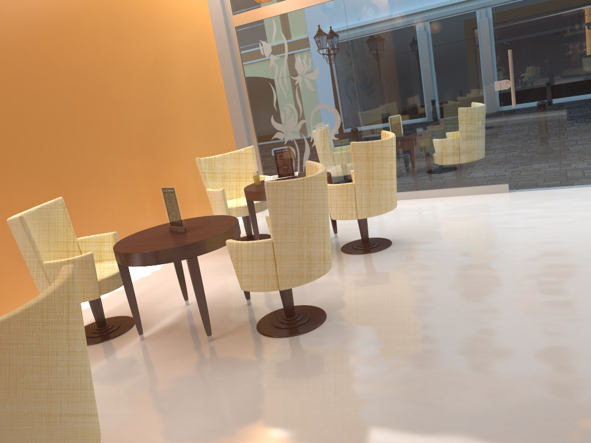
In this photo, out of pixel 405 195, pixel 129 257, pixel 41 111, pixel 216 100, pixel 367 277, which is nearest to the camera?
pixel 129 257

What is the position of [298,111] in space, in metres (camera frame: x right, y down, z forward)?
(0.04, -1.44, 6.71)

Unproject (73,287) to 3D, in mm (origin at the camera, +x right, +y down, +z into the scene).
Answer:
(-721, 214, 1658)

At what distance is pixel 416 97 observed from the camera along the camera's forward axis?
6001mm

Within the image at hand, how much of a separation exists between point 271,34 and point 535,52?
3.14 metres

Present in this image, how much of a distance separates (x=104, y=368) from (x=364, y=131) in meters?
4.29

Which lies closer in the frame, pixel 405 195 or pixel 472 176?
pixel 472 176

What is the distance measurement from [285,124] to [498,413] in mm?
5223

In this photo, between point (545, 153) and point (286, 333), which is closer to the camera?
point (286, 333)

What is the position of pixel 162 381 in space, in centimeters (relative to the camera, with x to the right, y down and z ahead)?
(-77, 92, 295)

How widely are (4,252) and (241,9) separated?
14.0 feet

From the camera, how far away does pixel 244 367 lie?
2933 mm

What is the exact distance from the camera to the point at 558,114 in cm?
541

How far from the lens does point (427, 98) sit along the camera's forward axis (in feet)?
19.5

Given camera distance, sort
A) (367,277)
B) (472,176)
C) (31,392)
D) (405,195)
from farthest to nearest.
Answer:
(405,195) → (472,176) → (367,277) → (31,392)

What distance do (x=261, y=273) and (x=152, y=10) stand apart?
4.15 meters

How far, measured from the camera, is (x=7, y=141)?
4226 mm

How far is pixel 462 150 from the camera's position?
5.94 metres

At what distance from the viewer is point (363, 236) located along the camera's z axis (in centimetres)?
474

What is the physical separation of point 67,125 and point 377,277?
315 centimetres

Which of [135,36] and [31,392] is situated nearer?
[31,392]

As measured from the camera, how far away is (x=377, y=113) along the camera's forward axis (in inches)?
246

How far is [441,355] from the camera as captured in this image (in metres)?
2.70
